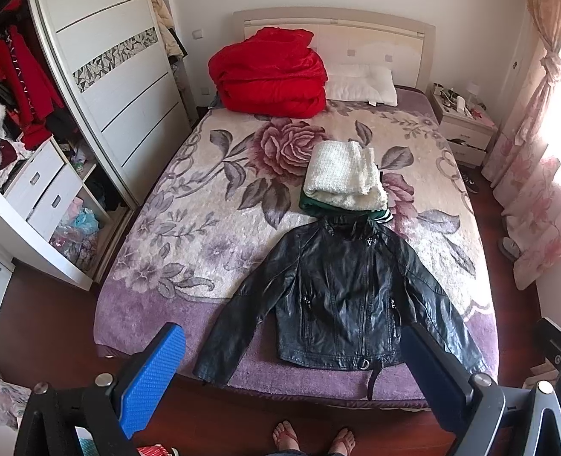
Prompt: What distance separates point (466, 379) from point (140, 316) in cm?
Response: 50.9 cm

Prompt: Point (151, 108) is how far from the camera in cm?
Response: 84.8 cm

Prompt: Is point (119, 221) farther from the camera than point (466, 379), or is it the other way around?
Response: point (119, 221)

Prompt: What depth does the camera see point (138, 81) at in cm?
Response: 72.5 cm

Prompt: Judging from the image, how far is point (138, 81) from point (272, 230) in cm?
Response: 73.5 cm

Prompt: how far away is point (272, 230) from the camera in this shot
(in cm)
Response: 53.5 cm

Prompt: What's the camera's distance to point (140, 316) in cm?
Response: 43.1 cm

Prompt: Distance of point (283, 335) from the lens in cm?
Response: 39.8 cm

